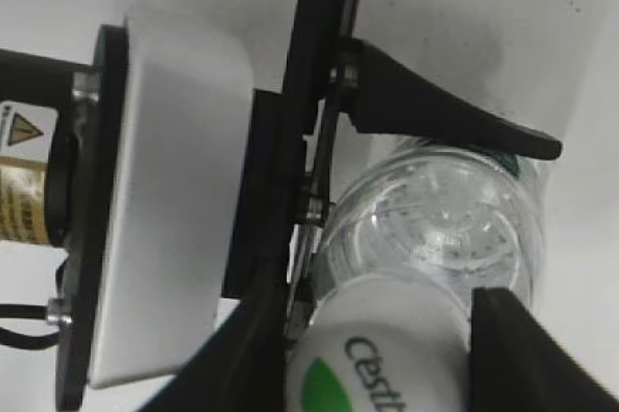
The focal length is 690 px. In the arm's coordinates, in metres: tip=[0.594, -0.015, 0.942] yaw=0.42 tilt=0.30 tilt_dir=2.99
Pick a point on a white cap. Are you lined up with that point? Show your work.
White cap: at (378, 365)
Going straight down, the gripper lands at: (380, 339)
Offset right in the image ≈ 0.002 m
Offset up in the image ≈ 0.002 m
Image right, in the arm's axes = (cos(yaw), sin(yaw)) = (cos(0.42), sin(0.42)) = (0.913, 0.408)
Image up, in the arm's axes = (-sin(yaw), cos(yaw)) = (-0.408, 0.913)
Move = offset right * image right + offset up * image up = 0.002 * (0.913, 0.408) + 0.002 * (-0.408, 0.913) = (0.001, 0.003) m
Target = tip + move = (0.594, -0.015) + (0.001, 0.003) = (0.595, -0.012) m
Distance to move = sqrt(0.001^2 + 0.003^2) = 0.003 m
Lined up (within 0.02 m)? 0.003 < 0.02, so yes
